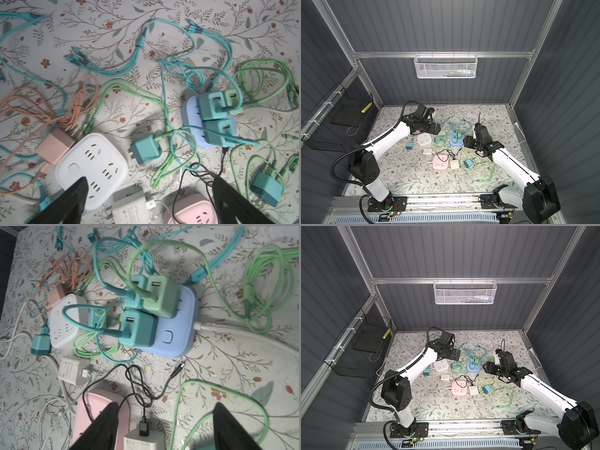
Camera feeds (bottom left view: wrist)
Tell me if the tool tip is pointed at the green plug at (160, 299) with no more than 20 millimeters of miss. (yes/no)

no

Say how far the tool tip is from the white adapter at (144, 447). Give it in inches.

5.9 inches

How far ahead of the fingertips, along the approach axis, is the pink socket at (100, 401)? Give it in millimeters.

107 millimeters

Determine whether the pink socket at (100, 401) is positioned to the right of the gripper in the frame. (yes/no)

no

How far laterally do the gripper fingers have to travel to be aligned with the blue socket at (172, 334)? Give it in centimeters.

right: 1.1 centimeters

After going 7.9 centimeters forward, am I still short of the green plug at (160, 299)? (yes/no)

yes

